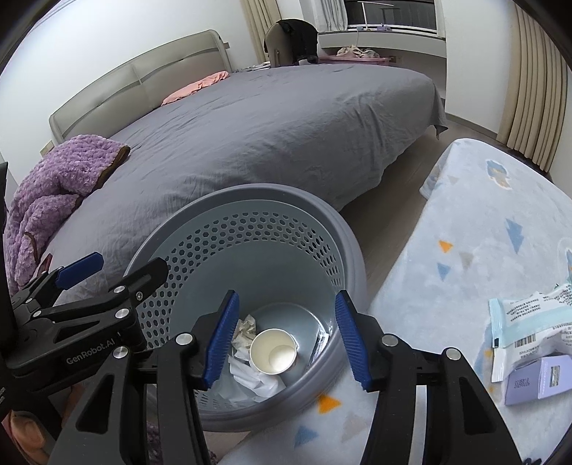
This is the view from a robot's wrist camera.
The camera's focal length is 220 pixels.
Range to the patterned table seen at (479, 252) (centimeters)? Leave out the unit.
16.4
What's the camera depth reading for the spot at pixel (347, 387) (centimeters)? Leave out the unit.
12.3
i need the depth for the spot at pixel (183, 157)
Report lengths in centimeters. Leave out the unit.
37.9
the depth at the spot at pixel (438, 171) (centimeters)? Leave out the unit.
39.9
Tell me how far into the scene the spot at pixel (284, 70) sits, measured from the camera. Report lengths in centimeters. Leave out the unit.
110.7
Which sits in front relative to the camera, the spot at pixel (299, 161) or the spot at pixel (432, 136)?
spot at pixel (299, 161)
